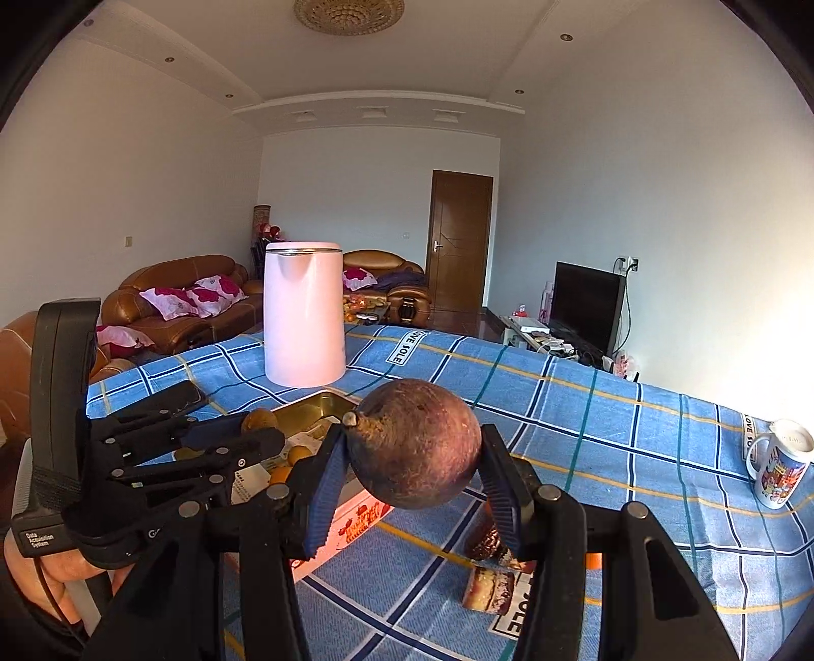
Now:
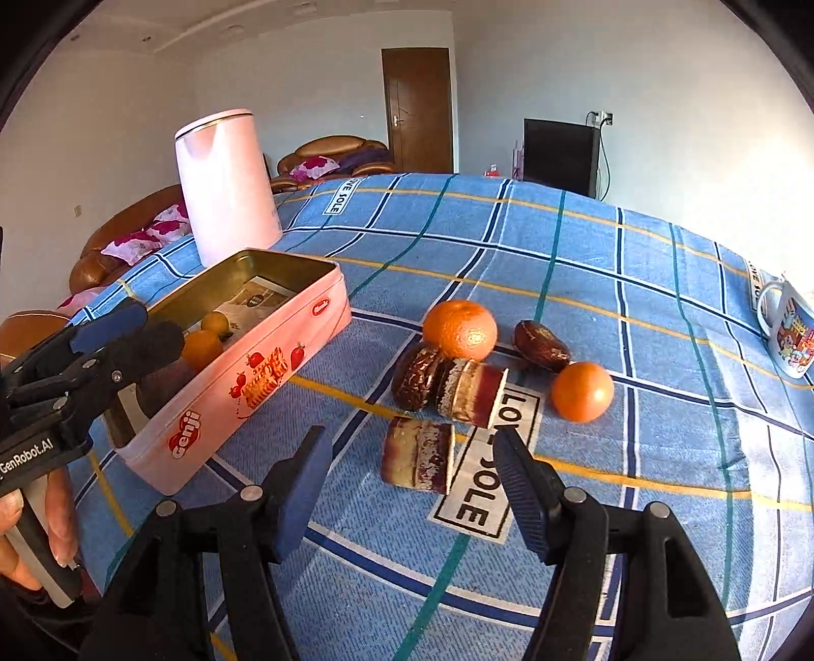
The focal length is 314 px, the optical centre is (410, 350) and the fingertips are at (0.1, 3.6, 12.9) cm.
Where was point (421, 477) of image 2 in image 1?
[493, 604]
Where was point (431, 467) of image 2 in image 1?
[501, 598]
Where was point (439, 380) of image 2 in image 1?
[503, 542]
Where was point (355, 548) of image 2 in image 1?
[439, 648]
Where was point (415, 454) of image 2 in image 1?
[492, 591]
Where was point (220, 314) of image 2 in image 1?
[304, 447]
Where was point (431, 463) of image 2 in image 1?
[502, 596]
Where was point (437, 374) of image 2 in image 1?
[502, 538]
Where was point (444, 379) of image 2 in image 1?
[507, 542]
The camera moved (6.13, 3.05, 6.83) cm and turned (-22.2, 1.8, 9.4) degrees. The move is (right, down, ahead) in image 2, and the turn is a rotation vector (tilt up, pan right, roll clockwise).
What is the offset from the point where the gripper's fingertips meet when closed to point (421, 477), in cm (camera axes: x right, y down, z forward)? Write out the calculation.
Same point in image 1: (493, 604)
Lens distortion: too large to triangulate
Depth: about 12.1 cm
Right of the camera: about 0.4 cm
Down from the camera: about 5.2 cm
From the fingertips = (right, down, depth) - fingertips = (0.4, 5.2, 12.1) - (0.1, 3.6, 12.9) = (0.3, 1.6, -0.8) cm
Between the fingers? maybe
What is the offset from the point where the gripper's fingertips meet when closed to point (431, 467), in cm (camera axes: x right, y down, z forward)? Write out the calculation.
Same point in image 1: (501, 598)
Lens distortion: too large to triangulate
Depth: about 12.0 cm
Right of the camera: about 0.8 cm
Down from the camera: about 4.7 cm
From the fingertips = (right, down, depth) - fingertips = (0.8, 4.7, 12.0) - (0.1, 3.6, 12.9) = (0.7, 1.1, -0.9) cm
Between the fingers? yes
